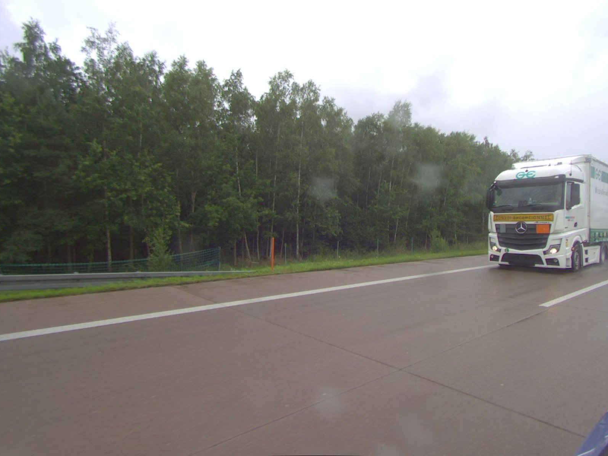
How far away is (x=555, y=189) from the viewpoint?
13.4 meters

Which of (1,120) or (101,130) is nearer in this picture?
(1,120)

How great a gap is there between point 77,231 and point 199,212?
7.52 metres

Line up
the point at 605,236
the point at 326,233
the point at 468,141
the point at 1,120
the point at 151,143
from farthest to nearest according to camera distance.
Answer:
the point at 468,141 > the point at 326,233 > the point at 151,143 > the point at 1,120 > the point at 605,236

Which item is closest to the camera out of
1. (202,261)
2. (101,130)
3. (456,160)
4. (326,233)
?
(101,130)

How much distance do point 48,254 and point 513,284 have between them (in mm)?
25692

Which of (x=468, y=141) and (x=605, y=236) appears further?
(x=468, y=141)

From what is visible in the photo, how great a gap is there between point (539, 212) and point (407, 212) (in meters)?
26.4

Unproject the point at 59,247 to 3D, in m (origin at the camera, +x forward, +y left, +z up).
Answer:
(23.81, 15.02, -1.14)

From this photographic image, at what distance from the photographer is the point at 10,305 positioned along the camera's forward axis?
715 centimetres

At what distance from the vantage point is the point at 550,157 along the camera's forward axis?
46.4ft

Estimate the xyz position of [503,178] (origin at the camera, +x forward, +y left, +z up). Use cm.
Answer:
(1327, -716, 171)

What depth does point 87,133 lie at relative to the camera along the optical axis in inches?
919

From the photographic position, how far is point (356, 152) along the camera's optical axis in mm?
42908

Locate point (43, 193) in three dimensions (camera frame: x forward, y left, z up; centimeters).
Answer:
(2323, 1564, 196)

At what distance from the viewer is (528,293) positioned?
26.4 feet

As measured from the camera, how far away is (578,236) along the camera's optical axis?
11963 mm

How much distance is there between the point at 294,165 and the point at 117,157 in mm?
14185

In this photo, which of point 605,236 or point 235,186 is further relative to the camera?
point 235,186

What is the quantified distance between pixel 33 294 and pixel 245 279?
14.7 ft

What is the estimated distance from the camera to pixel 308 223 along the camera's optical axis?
35.0 m

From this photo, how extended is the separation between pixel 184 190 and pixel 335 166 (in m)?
13.1

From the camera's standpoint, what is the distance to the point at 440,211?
42856 millimetres
